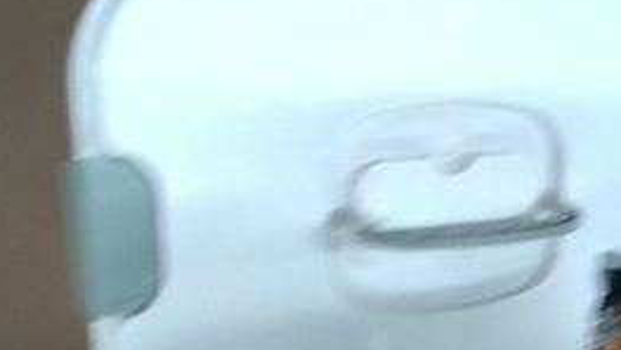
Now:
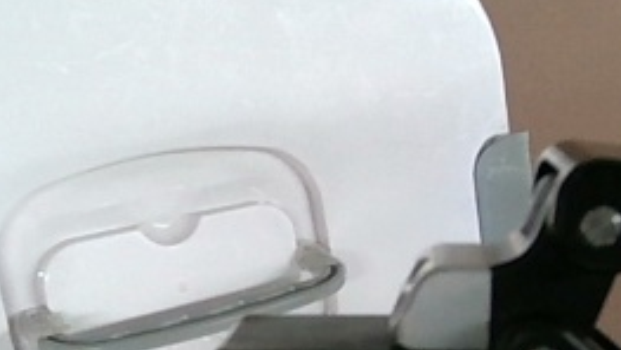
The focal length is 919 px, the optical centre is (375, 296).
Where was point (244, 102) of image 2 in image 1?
[522, 71]
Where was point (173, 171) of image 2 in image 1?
[461, 118]
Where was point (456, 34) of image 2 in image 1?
out of view
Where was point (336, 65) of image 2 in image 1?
[595, 51]
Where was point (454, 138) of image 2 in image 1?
out of view
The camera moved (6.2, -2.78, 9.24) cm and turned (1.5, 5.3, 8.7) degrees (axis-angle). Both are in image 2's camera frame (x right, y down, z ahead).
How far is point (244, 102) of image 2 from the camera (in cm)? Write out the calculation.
In image 1: (522, 71)
Lens distortion: small
Corrected for the turn = (522, 71) rotated by (-1.5, -5.3, -8.7) degrees = (402, 85)
Parallax in x = 402 - 244 = 158 px
Pixels from centre = 402 - 375 = 27 px
Depth = (focal length · move right - pixels from centre · move ahead) / parallax = (919 · 6.2 - 27 · 9.24) / 158 = (5697.8 - 249.48) / 158 = 5448.32 / 158 = 34.5 cm
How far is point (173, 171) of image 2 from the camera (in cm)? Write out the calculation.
In image 1: (461, 118)
Lens distortion: small
Corrected for the turn = (461, 118) rotated by (-1.5, -5.3, -8.7) degrees = (350, 139)
Parallax in x = 350 - 173 = 177 px
Pixels from centre = 350 - 375 = -25 px
Depth = (focal length · move right - pixels from centre · move ahead) / parallax = (919 · 6.2 - (-25) · 9.24) / 177 = (5697.8 - (-231)) / 177 = 5928.8 / 177 = 33.5 cm
